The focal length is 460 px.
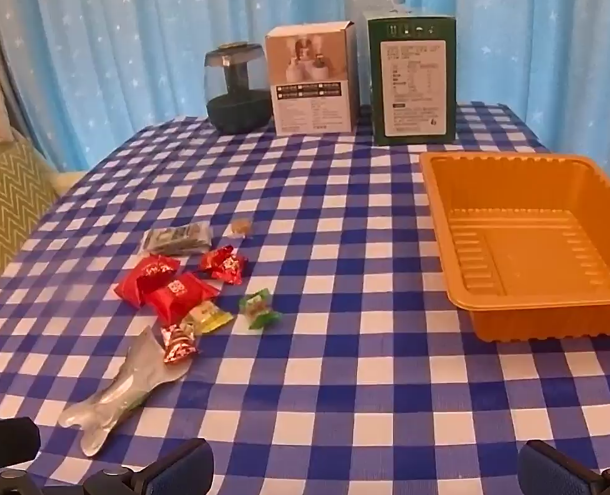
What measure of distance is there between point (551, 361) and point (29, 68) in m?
1.700

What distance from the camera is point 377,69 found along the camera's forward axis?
2.118 feet

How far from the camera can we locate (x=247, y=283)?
45.9 cm

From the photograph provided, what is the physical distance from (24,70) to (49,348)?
138.1 centimetres

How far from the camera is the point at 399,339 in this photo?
1.205 ft

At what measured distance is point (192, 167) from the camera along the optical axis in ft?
2.423

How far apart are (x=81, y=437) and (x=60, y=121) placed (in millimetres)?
1445

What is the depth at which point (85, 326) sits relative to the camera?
44.1 cm

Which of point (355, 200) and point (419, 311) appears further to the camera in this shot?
point (355, 200)

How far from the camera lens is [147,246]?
518mm

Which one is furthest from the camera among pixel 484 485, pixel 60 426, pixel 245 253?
pixel 245 253

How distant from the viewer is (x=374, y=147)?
69.9 cm

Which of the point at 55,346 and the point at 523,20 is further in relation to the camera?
the point at 523,20

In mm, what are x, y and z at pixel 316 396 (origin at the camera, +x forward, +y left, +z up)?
(330, -7, -108)

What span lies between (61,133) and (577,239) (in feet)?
5.233

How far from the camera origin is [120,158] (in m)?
0.855

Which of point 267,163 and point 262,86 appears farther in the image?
point 262,86

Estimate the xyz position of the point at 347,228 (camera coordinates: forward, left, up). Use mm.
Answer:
(520, -47, 21)

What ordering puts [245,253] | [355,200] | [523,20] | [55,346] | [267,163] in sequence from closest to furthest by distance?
[55,346] < [245,253] < [355,200] < [267,163] < [523,20]

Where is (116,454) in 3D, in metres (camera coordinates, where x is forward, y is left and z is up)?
(0.305, 0.146, -0.146)

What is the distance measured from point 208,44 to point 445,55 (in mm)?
698

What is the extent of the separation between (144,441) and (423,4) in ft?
3.190

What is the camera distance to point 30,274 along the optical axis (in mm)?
550
